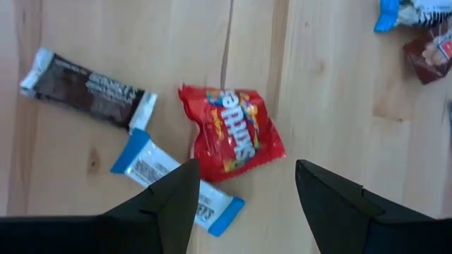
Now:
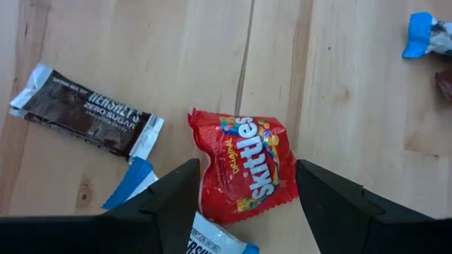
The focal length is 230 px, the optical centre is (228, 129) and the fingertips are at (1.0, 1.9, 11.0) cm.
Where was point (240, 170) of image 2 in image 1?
[225, 136]
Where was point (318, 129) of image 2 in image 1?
[295, 98]
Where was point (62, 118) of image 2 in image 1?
[67, 96]
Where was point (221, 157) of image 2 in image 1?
[208, 125]
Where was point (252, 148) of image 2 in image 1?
[234, 117]
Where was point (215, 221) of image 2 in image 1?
[206, 180]
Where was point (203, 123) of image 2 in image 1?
[191, 96]
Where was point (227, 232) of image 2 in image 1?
[217, 188]
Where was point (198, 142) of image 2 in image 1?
[188, 113]
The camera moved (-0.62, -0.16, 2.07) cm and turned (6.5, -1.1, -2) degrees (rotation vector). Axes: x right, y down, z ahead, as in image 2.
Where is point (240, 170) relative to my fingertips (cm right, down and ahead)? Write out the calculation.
Match in image 1: (225, 136)
Lens distortion: small
Without the rotation = (225, 136) rotated by (-6.5, 1.1, 2) degrees = (229, 162)
Disparity in x = 229 - 240 = -11 px
Pixels from centre = 229 - 228 = 1 px
Depth = (focal length × move right - pixels from centre × move ahead) / disparity = (230 × (-0.62) - 1 × 2.07) / (-11) = (-142.6 - 2.07) / (-11) = -144.67 / (-11) = 13.2 cm
Right of the camera = (x - centre x) × depth / focal length = (240 - 228) × 13.2 / 230 = 0.7 cm
Down from the camera = (y - centre y) × depth / focal length = (170 - 129) × 13.2 / 230 = 2.4 cm
From the fingertips = (right, down, depth) - fingertips = (0.7, 2.4, 13.2) - (1.0, 1.9, 11.0) = (-0.3, 0.5, 2.2) cm
Between the fingers? no
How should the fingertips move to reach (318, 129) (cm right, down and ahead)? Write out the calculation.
Match in image 1: (295, 98)
Lens distortion: small
Without the rotation = (295, 98) rotated by (-6.5, 1.1, 2) degrees = (300, 127)
Disparity in x = 300 - 318 = -18 px
Pixels from centre = 300 - 228 = 72 px
Depth = (focal length × move right - pixels from centre × move ahead) / disparity = (230 × (-0.62) - 72 × 2.07) / (-18) = (-142.6 - 149.04) / (-18) = -291.64 / (-18) = 16.2 cm
Right of the camera = (x - centre x) × depth / focal length = (318 - 228) × 16.2 / 230 = 6.3 cm
Down from the camera = (y - centre y) × depth / focal length = (129 - 129) × 16.2 / 230 = 0.0 cm
From the fingertips = (right, down, depth) - fingertips = (6.3, 0.0, 16.2) - (1.0, 1.9, 11.0) = (5.3, -1.9, 5.2) cm
Between the fingers? no
